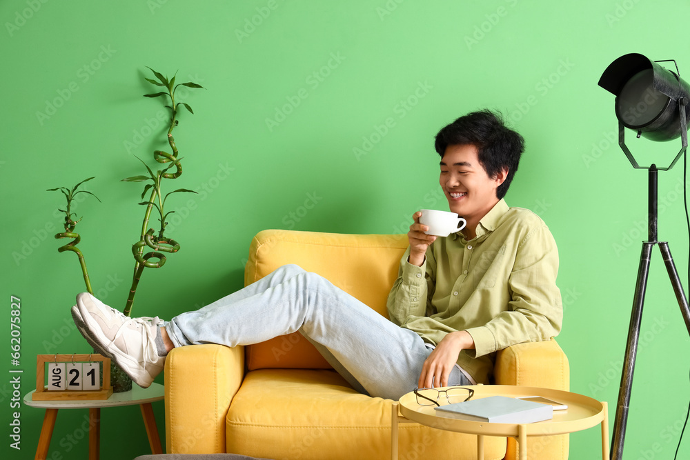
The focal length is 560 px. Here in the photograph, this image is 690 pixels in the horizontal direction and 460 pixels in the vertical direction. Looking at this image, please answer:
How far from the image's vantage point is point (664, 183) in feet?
6.93

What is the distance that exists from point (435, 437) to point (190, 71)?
1617 millimetres

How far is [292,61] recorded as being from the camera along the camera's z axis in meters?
2.18

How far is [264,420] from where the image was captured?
55.6 inches

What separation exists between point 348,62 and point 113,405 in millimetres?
1471

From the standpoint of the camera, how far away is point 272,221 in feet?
7.23

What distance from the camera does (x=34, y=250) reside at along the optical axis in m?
2.17

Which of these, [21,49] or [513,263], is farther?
[21,49]

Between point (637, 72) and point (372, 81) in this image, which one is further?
point (372, 81)

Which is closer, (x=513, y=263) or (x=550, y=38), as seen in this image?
(x=513, y=263)

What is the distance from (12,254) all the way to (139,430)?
0.85 m

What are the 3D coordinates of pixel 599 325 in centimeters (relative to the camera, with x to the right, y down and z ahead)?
(97, 36, 213)

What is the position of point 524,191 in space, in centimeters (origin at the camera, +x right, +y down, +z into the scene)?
(69, -15, 215)

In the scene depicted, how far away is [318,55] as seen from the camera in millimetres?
2180

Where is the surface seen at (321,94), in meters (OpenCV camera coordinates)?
(-0.09, -0.53, 2.19)

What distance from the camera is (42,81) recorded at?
7.12 ft

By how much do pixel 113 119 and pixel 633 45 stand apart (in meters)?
2.02

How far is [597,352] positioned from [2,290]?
2302 mm

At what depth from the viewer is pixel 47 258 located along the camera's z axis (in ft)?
7.11

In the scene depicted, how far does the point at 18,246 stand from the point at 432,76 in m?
1.74

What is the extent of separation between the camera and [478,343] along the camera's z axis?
58.3 inches
